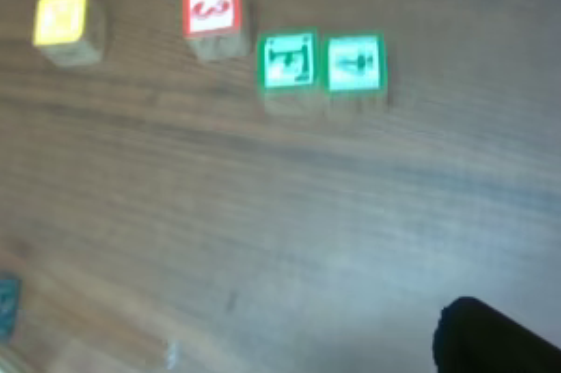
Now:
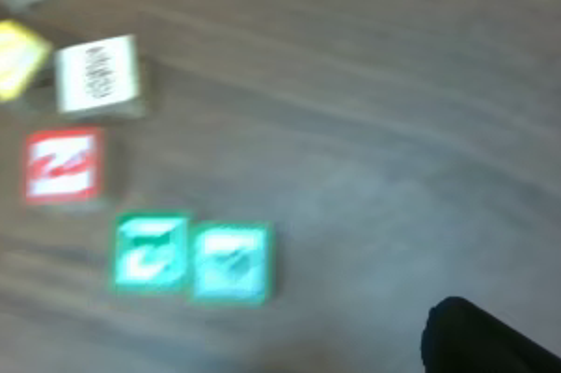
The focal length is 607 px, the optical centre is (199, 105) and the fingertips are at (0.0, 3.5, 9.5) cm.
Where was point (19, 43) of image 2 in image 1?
out of view
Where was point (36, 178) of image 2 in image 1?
[192, 19]
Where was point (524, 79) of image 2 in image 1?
out of view
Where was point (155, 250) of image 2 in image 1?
[293, 60]
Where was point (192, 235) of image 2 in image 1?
[322, 43]
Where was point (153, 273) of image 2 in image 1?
[295, 75]
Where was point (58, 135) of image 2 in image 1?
out of view
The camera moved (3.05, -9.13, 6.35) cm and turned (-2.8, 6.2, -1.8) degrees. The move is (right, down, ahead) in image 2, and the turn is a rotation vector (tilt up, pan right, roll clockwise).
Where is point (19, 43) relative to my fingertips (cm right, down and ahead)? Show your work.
In image 1: out of view, so can't triangulate
Depth by eye ≈ 27.0 cm
Right of the camera = (x − centre x) × depth / focal length = (19 − 199) × 27.0 / 607 = -8.0 cm
Down from the camera = (y − centre y) × depth / focal length = (43 − 105) × 27.0 / 607 = -2.8 cm
From the fingertips = (right, down, depth) − fingertips = (-8.0, -2.8, 27.0) − (0.0, 3.5, 9.5) = (-8.0, -6.3, 17.5) cm
Would the fingertips close on that exact spot? no
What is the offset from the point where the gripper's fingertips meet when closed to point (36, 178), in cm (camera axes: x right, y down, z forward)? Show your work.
In image 1: (192, 19)
Lens distortion: small
Without the rotation = (192, 19) rotated by (2.8, -6.2, 1.8) degrees = (129, -13)
Parallax in y = -13 − 178 = -191 px
Pixels from centre = -13 − 105 = -118 px
Depth = (focal length × move down − pixels from centre × move ahead) / parallax = (607 × (-9.13) − (-118) × 6.35) / (-191) = (-5541.91 − (-749.3)) / (-191) = -4792.61 / (-191) = 25.1 cm
Right of the camera = (x − centre x) × depth / focal length = (36 − 199) × 25.1 / 607 = -6.7 cm
Down from the camera = (y − centre y) × depth / focal length = (178 − 105) × 25.1 / 607 = 3.0 cm
From the fingertips = (right, down, depth) − fingertips = (-6.7, 3.0, 25.1) − (0.0, 3.5, 9.5) = (-6.7, -0.5, 15.6) cm
Would the fingertips close on that exact spot? no
